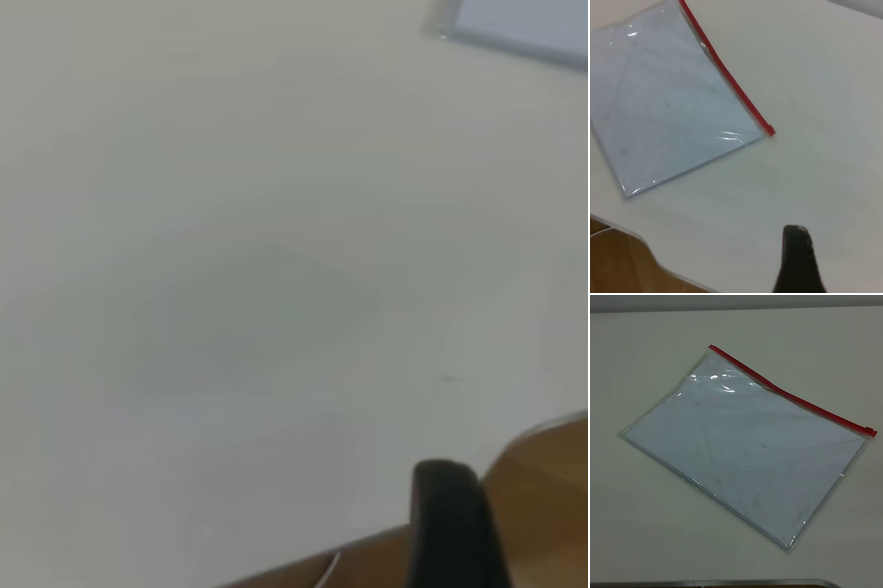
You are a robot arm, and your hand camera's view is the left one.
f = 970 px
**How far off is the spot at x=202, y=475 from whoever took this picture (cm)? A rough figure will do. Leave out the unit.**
46

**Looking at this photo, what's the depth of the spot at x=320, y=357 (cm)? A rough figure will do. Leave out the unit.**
48

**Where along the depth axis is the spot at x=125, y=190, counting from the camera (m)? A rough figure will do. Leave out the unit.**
0.52

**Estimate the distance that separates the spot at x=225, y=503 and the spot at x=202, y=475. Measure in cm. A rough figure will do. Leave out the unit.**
2

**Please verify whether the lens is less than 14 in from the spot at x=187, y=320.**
Nope.

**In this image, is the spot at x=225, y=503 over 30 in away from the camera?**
Nope.

